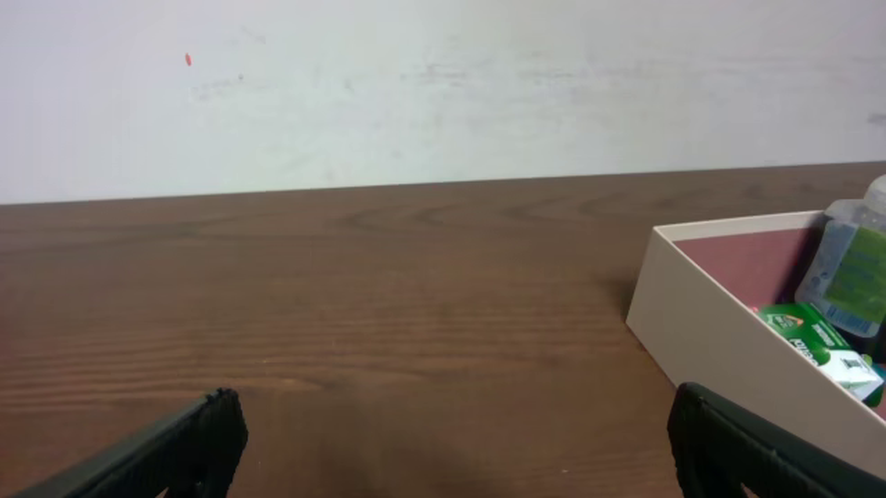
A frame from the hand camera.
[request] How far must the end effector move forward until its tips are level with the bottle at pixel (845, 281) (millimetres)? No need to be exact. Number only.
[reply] 210
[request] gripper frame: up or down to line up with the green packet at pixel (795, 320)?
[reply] down
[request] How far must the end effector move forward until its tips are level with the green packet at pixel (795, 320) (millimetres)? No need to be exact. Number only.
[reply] 197
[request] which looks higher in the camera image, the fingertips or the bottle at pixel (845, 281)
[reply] The bottle at pixel (845, 281).
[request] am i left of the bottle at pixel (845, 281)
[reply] Yep.
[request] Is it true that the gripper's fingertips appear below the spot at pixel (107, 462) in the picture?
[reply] Nope.
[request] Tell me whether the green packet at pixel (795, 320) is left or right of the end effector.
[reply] right
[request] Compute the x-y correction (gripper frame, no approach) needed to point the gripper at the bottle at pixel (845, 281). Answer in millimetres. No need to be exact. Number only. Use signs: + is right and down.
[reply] 290, 91
